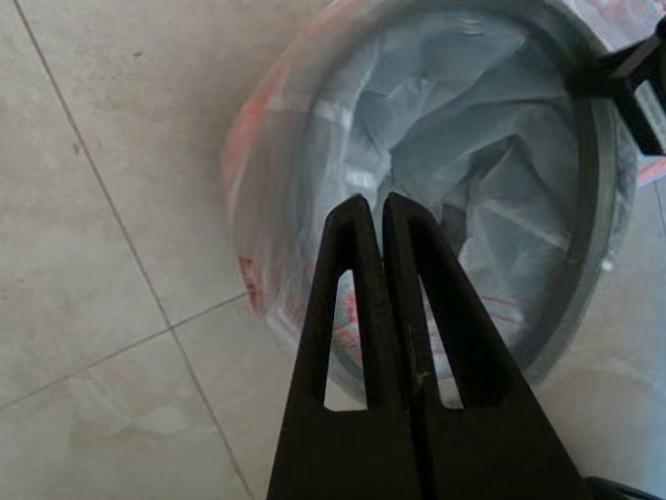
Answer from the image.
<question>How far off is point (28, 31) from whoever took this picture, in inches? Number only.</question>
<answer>22.1</answer>
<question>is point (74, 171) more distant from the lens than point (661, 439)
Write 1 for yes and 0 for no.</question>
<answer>0</answer>
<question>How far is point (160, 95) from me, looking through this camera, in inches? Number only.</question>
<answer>23.7</answer>
